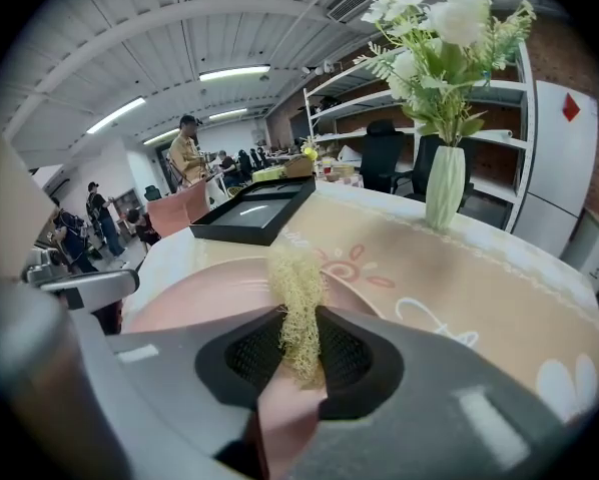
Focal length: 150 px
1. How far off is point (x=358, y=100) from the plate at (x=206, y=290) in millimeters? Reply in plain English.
My estimate is 2313 millimetres.
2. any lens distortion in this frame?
Yes, it has a wide fisheye look with dark, vignetted corners.
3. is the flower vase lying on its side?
No, it's upright.
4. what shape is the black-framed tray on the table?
It's a shallow rectangle with raised edges.
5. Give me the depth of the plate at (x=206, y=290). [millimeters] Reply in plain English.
Maybe 159 millimetres.
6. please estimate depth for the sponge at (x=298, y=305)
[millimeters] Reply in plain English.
Close to 106 millimetres.
